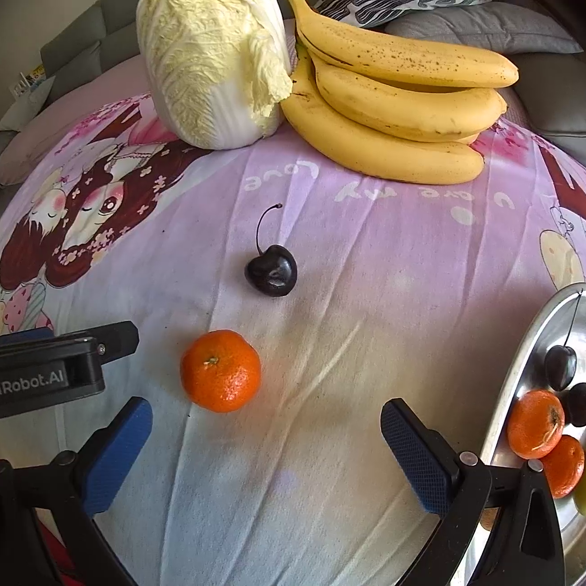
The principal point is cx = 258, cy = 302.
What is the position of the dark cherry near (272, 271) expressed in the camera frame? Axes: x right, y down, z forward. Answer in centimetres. (0.4, -2.5, 14.4)
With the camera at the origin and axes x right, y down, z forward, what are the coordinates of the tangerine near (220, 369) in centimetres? (-2.0, 2.3, 12.1)
